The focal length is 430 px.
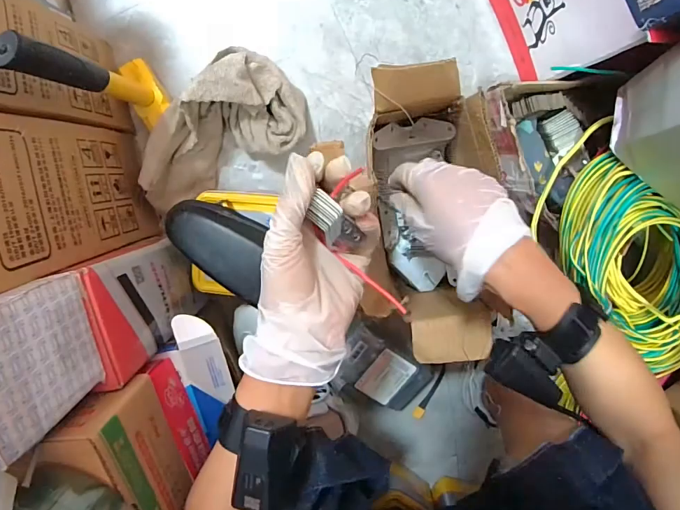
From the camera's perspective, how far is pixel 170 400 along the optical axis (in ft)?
1.134

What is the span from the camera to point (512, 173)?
0.493 m

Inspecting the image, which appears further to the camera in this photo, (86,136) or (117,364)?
(86,136)

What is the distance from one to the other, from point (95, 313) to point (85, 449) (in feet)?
0.349

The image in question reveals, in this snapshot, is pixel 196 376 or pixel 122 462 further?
pixel 196 376

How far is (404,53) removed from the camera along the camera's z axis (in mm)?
521

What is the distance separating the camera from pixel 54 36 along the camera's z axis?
0.336m

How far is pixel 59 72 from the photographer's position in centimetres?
28.0

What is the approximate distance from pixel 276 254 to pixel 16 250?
0.197m

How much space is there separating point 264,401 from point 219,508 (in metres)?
0.098

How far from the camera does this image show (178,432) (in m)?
0.342

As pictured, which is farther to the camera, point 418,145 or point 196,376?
point 418,145

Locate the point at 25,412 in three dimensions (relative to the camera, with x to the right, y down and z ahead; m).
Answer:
(-0.182, 0.096, 0.193)

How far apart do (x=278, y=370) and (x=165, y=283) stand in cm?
19.5

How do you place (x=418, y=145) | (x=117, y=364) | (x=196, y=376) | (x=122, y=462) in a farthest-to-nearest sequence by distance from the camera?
(x=418, y=145)
(x=196, y=376)
(x=117, y=364)
(x=122, y=462)

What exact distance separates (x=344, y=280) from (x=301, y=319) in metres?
0.046

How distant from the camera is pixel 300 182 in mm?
255

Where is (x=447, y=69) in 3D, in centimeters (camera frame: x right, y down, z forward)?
(10.4, -16.2, 35.2)

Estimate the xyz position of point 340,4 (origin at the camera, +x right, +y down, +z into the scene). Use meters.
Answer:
(0.020, -0.331, 0.508)

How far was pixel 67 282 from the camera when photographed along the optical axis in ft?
0.858

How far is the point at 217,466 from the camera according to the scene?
28.5 centimetres

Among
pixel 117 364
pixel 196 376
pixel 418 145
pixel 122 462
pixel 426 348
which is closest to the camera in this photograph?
pixel 122 462

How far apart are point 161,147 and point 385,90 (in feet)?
0.898
